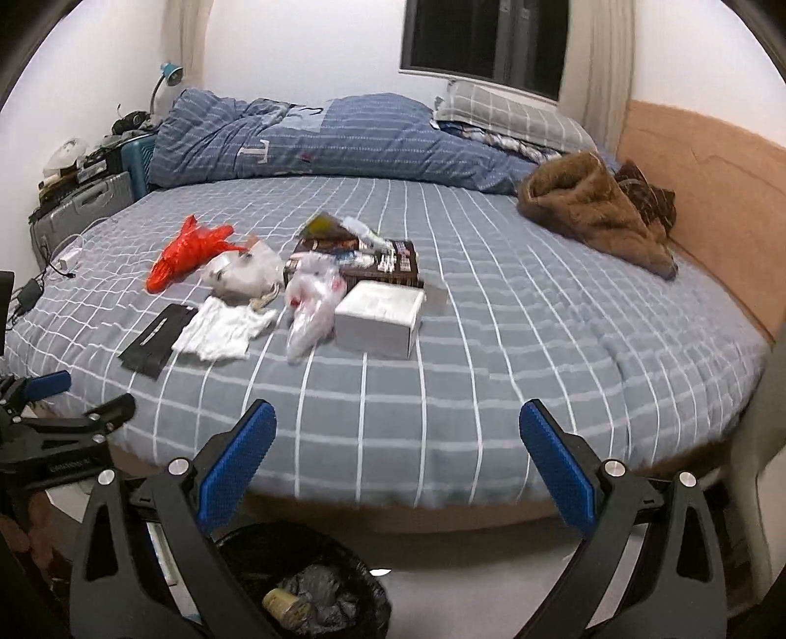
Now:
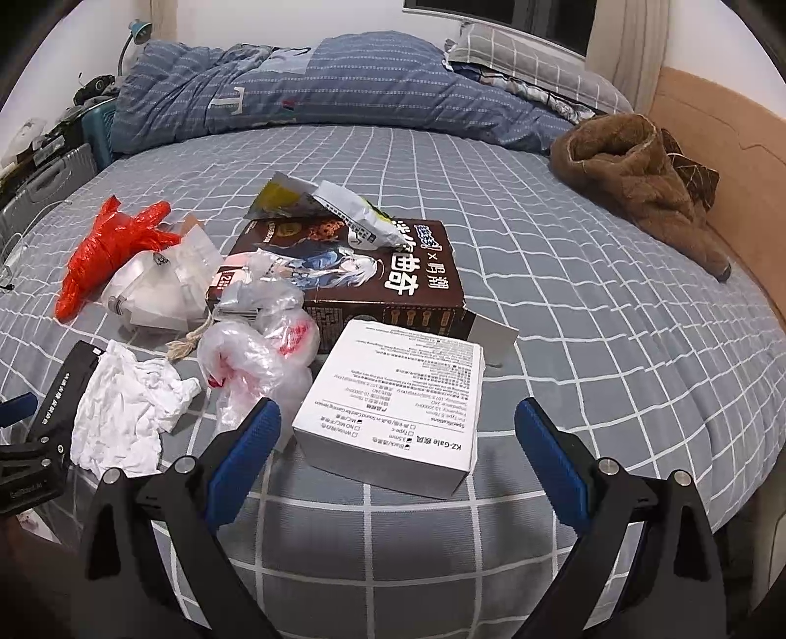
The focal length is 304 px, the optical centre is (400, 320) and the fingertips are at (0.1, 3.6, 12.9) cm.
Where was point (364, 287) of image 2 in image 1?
[367, 268]
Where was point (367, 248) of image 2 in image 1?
[369, 252]
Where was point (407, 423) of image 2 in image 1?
[384, 310]
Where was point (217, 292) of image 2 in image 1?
[291, 268]
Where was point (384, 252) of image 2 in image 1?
[378, 254]
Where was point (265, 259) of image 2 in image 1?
[315, 255]
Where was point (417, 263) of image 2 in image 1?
[395, 259]
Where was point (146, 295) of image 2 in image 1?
[239, 271]
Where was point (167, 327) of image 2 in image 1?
[248, 293]
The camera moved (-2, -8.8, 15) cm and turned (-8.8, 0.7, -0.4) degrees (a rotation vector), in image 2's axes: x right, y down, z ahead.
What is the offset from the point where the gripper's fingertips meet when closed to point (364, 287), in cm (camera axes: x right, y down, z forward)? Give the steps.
Same point in image 1: (367, 268)
Lens distortion: small
With the camera's turn undone = (367, 268) rotated by (8.8, -0.7, 0.4) degrees = (362, 218)
Parallax in y = 218 - 287 = -69 px
Pixels from centre = 218 - 320 = -102 px
Depth = (focal length × move down - pixels from centre × move ahead) / parallax = (304 × (-8.8) - (-102) × 15) / (-69) = (-2675.2 - (-1530)) / (-69) = -1145.2 / (-69) = 16.6 cm
Right of the camera = (x - centre x) × depth / focal length = (364 - 400) × 16.6 / 304 = -2.0 cm
Down from the camera = (y - centre y) × depth / focal length = (287 - 320) × 16.6 / 304 = -1.8 cm
Offset = (right, down, depth) - fingertips = (-2.0, -1.8, 16.6) - (0.1, 3.6, 12.9) = (-2.1, -5.4, 3.7) cm
Would closing now pinch that exact spot? no
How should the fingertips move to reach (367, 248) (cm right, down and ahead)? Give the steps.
Same point in image 1: (369, 252)
Lens distortion: small
With the camera's turn undone = (369, 252) rotated by (8.8, -0.7, 0.4) degrees = (364, 200)
Parallax in y = 200 - 248 = -48 px
Pixels from centre = 200 - 320 = -120 px
Depth = (focal length × move down - pixels from centre × move ahead) / parallax = (304 × (-8.8) - (-120) × 15) / (-48) = (-2675.2 - (-1800)) / (-48) = -875.2 / (-48) = 18.2 cm
Right of the camera = (x - centre x) × depth / focal length = (367 - 400) × 18.2 / 304 = -2.0 cm
Down from the camera = (y - centre y) × depth / focal length = (248 - 320) × 18.2 / 304 = -4.3 cm
Offset = (right, down, depth) - fingertips = (-2.0, -4.3, 18.2) - (0.1, 3.6, 12.9) = (-2.1, -7.9, 5.3) cm
Would closing now pinch that exact spot? no
